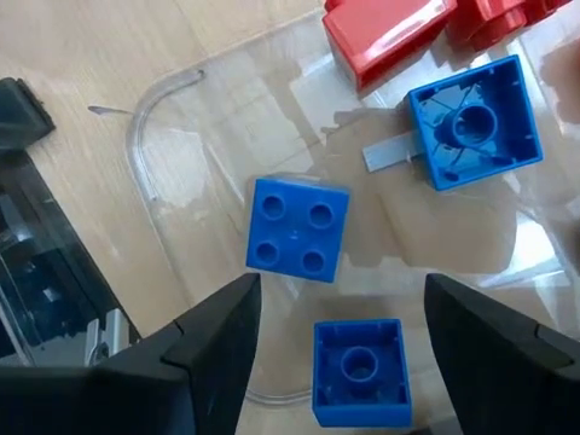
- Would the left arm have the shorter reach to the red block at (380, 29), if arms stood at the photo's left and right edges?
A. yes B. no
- B
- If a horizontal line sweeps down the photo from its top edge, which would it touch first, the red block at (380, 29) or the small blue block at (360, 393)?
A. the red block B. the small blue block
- A
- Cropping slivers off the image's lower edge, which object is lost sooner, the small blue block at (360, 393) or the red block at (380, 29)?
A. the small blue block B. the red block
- A
